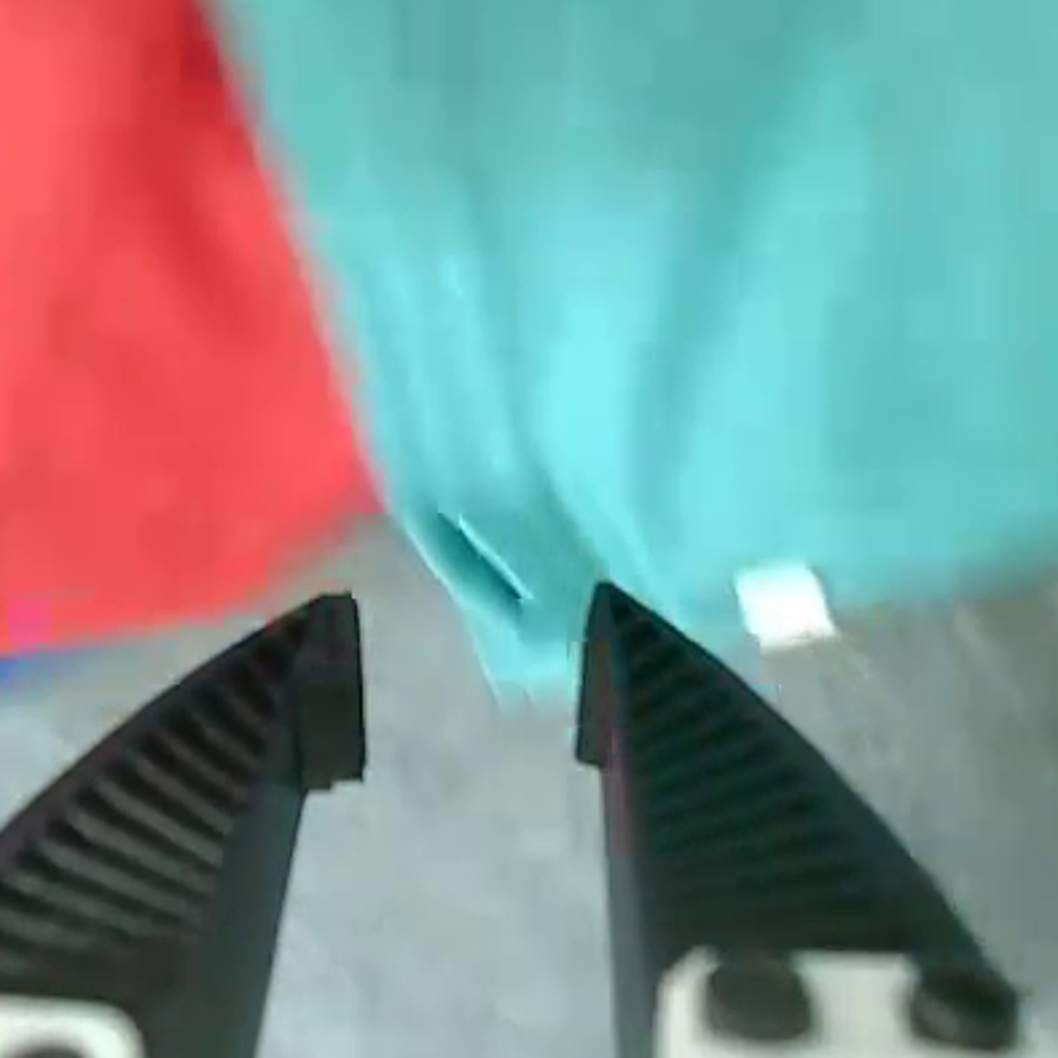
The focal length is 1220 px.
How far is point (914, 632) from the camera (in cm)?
23.0
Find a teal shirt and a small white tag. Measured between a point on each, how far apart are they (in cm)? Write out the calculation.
Teal shirt: at (788, 165), depth ≈ 19.3 cm
Small white tag: at (780, 594), depth ≈ 22.0 cm
Offset across the image ≈ 7.2 cm
Depth offset = 22.0 - 19.3 = 2.7 cm
Straight-line distance = √(offset across the image² + depth offset²) = √(7.2² + 2.7²) = 7.7 cm
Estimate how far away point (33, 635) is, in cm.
18.4
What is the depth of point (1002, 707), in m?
0.237
